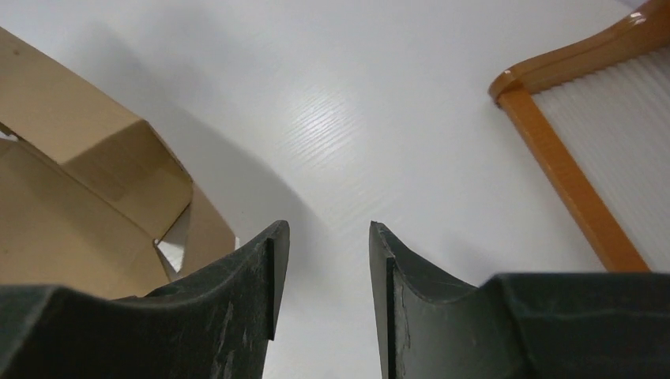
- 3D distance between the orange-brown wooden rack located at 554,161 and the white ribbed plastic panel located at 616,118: 8.0 cm.
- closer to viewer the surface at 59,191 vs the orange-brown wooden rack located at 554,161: The orange-brown wooden rack located at 554,161.
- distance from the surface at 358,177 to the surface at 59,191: 25.0 cm.
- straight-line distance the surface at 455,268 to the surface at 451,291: 18.5 cm.
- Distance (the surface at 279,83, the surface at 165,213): 14.8 cm.
